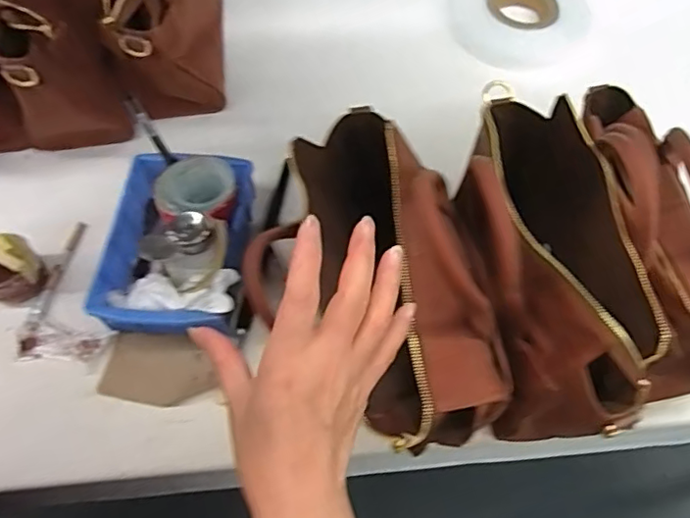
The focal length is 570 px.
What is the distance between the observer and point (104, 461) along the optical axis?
0.543 meters

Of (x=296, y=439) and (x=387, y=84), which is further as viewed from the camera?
(x=387, y=84)

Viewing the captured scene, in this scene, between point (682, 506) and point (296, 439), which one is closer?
point (296, 439)

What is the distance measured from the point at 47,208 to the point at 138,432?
30.2 cm

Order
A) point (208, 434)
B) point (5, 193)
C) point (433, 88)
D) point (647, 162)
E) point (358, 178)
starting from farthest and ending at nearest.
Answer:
point (433, 88) > point (5, 193) > point (208, 434) > point (358, 178) > point (647, 162)

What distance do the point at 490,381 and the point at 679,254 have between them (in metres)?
0.207

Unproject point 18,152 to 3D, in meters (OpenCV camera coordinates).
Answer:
(-0.409, -0.134, 0.743)

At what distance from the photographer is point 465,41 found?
817 millimetres

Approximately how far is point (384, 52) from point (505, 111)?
1.129 ft

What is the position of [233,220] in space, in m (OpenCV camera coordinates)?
(-0.114, -0.040, 0.596)

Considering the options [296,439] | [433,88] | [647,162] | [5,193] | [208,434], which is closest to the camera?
[296,439]

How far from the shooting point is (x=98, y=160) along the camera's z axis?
0.729 metres

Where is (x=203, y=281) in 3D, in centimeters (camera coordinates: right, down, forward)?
(-13.2, 2.1, 54.5)

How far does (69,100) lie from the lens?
65.4 cm

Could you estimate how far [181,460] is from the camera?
540 mm

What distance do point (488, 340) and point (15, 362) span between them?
1.547 ft

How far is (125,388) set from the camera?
0.578 meters

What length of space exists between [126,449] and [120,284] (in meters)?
0.164

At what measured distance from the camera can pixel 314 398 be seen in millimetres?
309

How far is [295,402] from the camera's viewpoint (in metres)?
0.306

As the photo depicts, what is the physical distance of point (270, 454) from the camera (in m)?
0.305

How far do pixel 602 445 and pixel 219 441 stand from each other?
40.8 cm

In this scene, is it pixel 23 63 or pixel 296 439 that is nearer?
pixel 296 439
